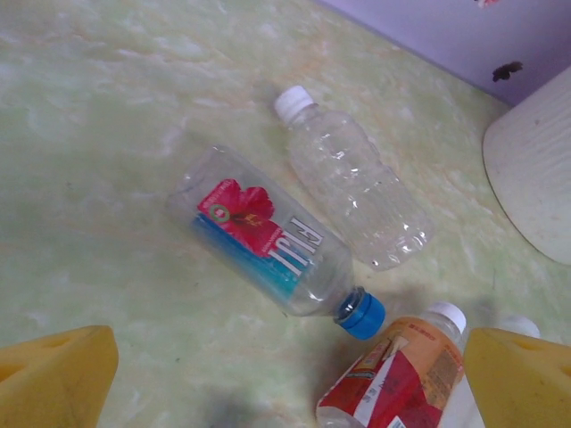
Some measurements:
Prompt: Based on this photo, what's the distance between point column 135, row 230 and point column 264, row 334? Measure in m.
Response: It comes to 0.111 m.

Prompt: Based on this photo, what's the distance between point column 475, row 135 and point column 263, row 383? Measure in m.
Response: It comes to 0.418 m.

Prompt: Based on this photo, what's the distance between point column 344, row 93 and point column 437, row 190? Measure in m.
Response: It comes to 0.147 m.

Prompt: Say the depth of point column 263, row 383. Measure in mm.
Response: About 227 mm from the camera.

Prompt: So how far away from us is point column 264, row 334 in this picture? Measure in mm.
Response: Somewhere near 240 mm.

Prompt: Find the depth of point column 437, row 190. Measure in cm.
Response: 38.3 cm, roughly.

